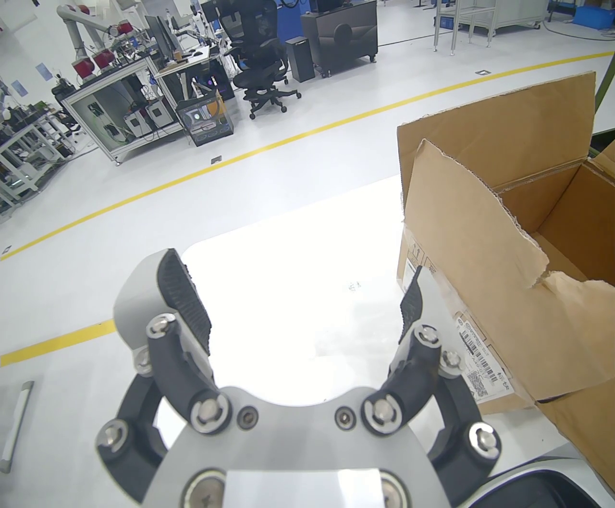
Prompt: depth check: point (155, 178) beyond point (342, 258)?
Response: yes

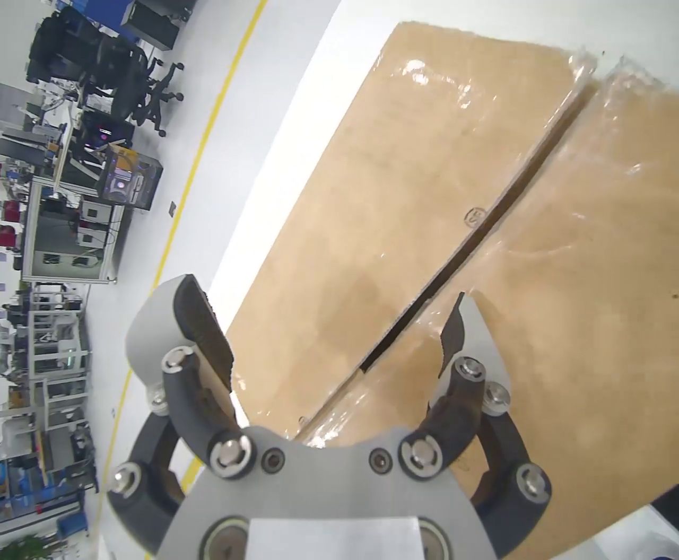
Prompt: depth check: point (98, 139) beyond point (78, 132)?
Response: yes

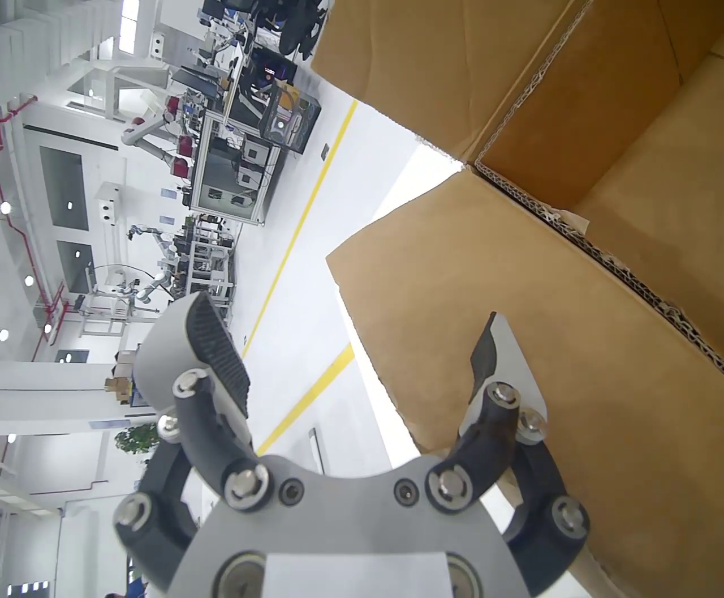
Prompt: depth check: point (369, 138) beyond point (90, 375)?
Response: no

